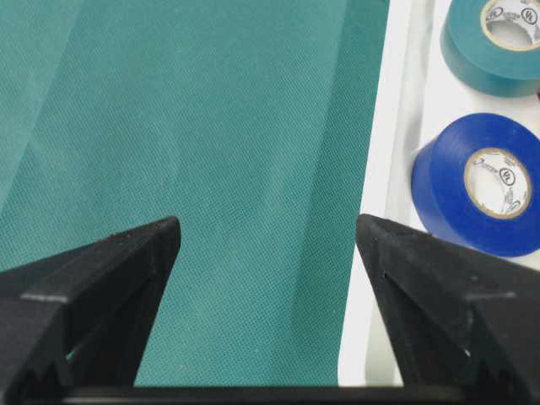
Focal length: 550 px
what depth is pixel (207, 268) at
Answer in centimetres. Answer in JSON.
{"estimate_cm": 24.9}
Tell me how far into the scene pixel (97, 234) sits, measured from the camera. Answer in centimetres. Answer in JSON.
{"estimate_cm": 24.1}
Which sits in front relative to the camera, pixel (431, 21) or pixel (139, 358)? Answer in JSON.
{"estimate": "pixel (139, 358)"}
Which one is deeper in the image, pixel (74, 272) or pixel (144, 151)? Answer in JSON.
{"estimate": "pixel (144, 151)"}
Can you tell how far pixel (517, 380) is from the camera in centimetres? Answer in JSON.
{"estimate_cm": 7.8}
